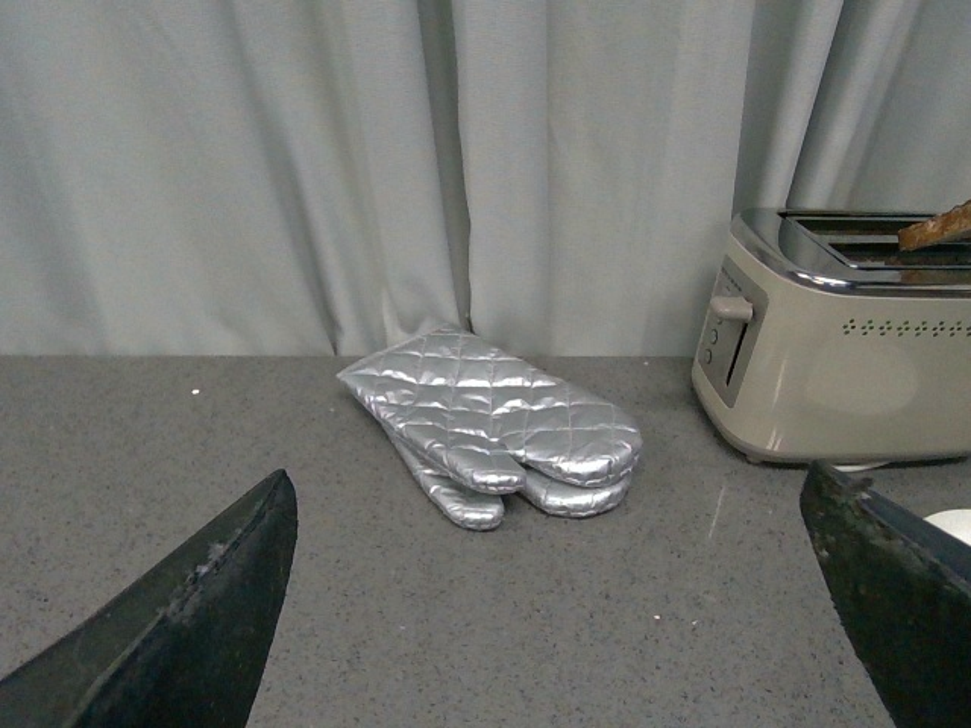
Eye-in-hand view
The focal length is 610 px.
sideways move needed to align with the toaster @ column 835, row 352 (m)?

From here, 0.257 m to the right.

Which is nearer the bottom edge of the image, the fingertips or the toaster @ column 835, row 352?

The fingertips are closer to the bottom edge than the toaster @ column 835, row 352.

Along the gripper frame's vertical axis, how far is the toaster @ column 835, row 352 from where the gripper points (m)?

It's 0.149 m down.

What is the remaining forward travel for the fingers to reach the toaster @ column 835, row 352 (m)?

0.325 m forward.

